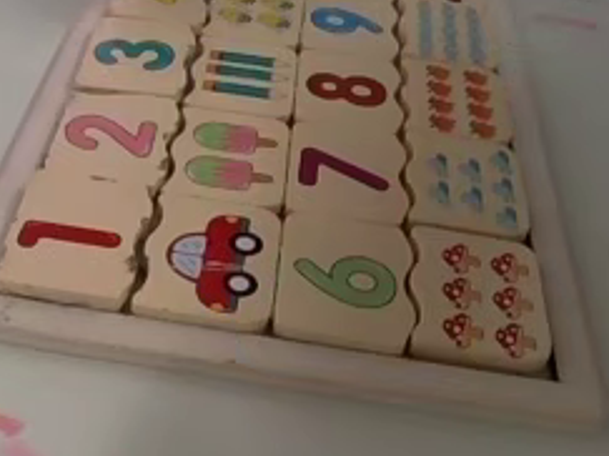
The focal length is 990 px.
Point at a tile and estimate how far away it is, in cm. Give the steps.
Position in the image: (209, 251)
Edge pixels: (146, 253), (275, 273)
Size in the image = sqrt((275 - 146)**2 + (273 - 253)**2) = 131 px
Physical size ~ 2.7 cm
Depth = focal length * physical size / size in the image = 990 * 2.7 / 131 = 20.4 cm
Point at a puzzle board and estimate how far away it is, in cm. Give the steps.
Position in the image: (276, 176)
Edge pixels: (22, 121), (556, 199)
Size in the image = sqrt((556 - 22)**2 + (199 - 121)**2) = 540 px
Physical size ~ 13.1 cm
Depth = focal length * physical size / size in the image = 990 * 13.1 / 540 = 24.0 cm
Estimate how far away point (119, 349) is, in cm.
18.9
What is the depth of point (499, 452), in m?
0.179
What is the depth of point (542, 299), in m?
0.207
